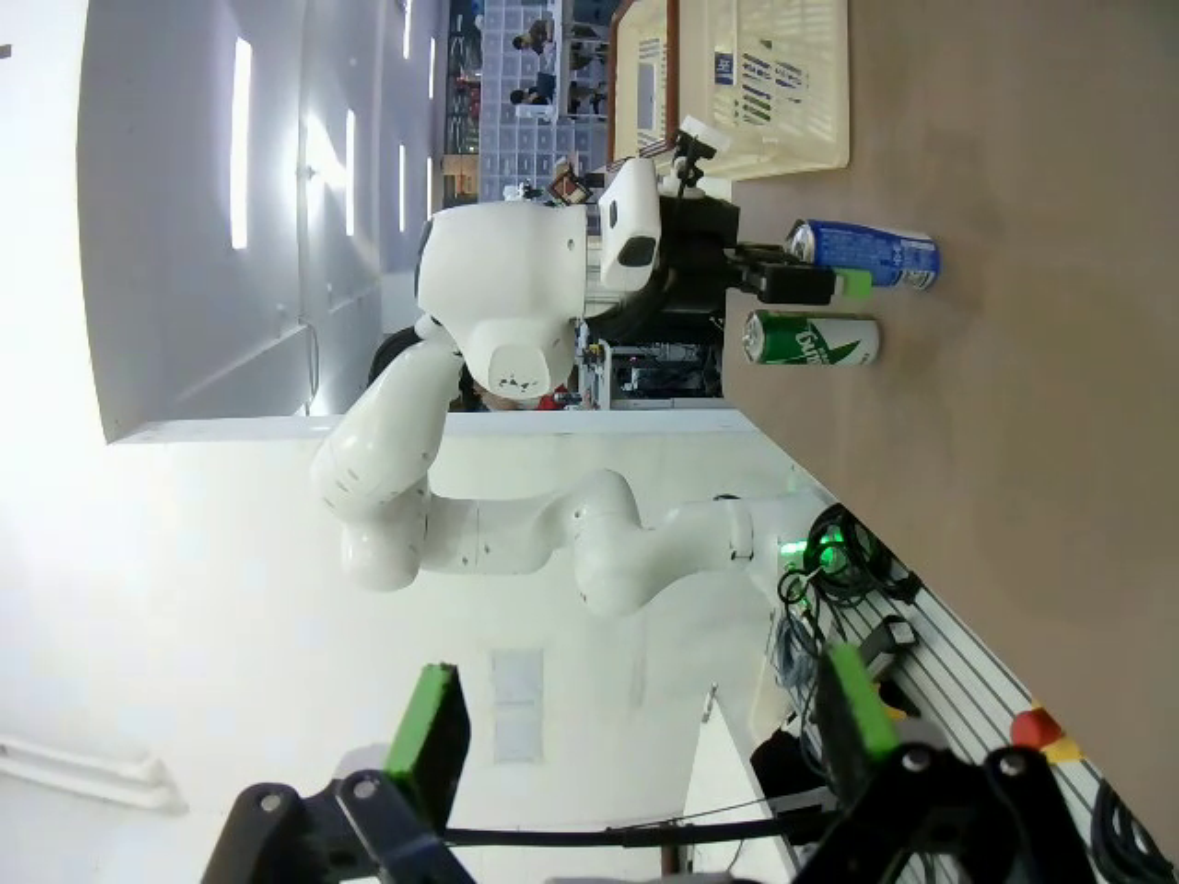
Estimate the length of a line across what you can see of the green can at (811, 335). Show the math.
True size: about 4.6 cm
Opposite edges: (810, 366), (813, 316)
Size in the image = sqrt((813 - 810)^2 + (366 - 316)^2) = 50 px
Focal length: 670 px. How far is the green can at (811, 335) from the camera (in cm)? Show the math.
Distance = focal length * true size / size in the image = 670 * 4.6 / 50 = 61.6 cm
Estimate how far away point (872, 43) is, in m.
0.527
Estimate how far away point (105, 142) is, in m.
1.526
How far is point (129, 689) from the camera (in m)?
1.941
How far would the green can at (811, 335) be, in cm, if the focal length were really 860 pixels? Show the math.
Distance = focal length * true size / size in the image = 860 * 4.6 / 50 = 79.1 cm
